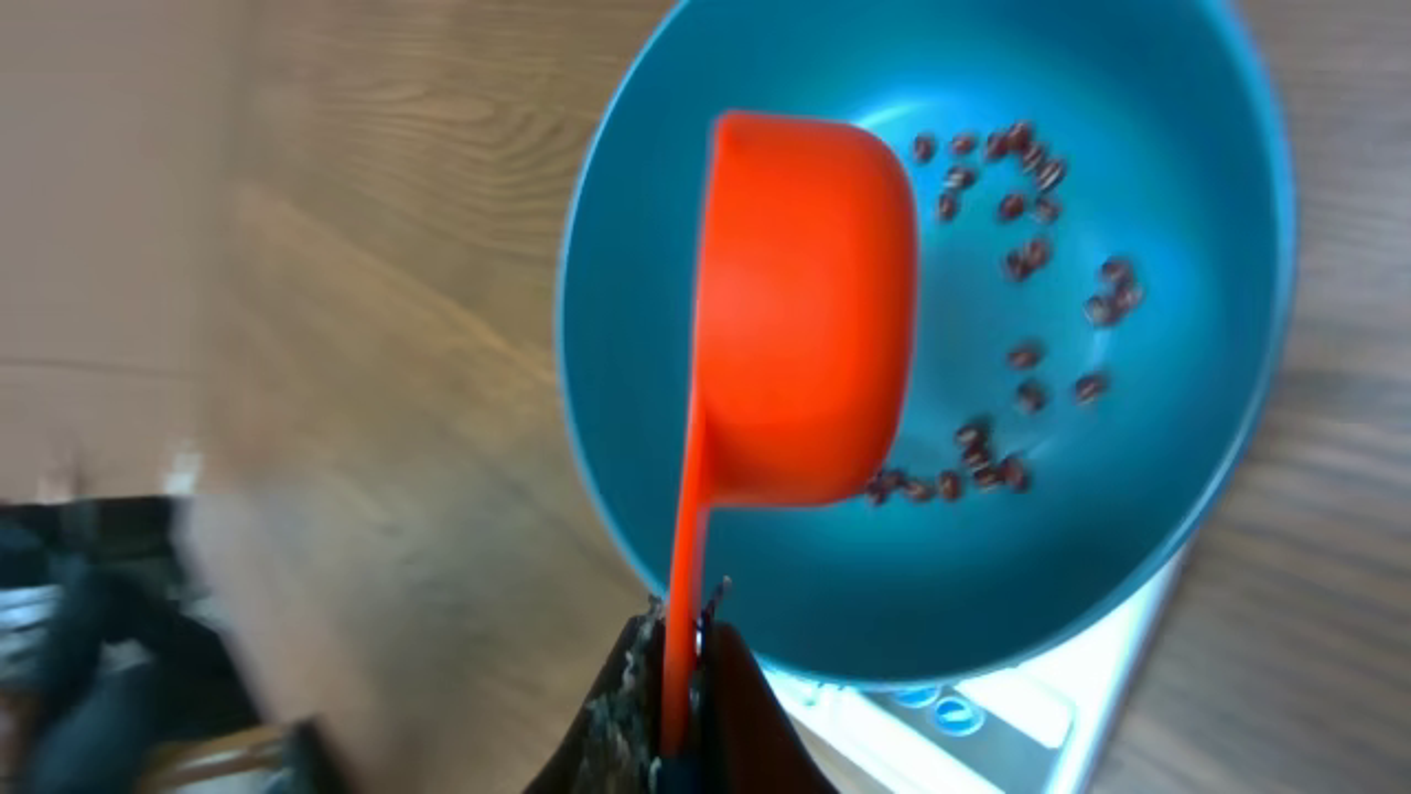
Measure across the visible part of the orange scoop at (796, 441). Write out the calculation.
True span ≈ 2.7 cm
Edge pixels: (689, 432), (885, 449)
Apparent span = √((885 - 689)² + (449 - 432)²) = 197 px
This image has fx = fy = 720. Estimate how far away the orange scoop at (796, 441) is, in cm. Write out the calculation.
Depth = focal length × true span / apparent span = 720 × 2.7 / 197 = 9.9 cm
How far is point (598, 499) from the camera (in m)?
0.194
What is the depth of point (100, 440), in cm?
75.2
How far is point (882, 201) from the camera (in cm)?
9.5
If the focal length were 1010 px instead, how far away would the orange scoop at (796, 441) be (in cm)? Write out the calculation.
Depth = focal length × true span / apparent span = 1010 × 2.7 / 197 = 13.8 cm
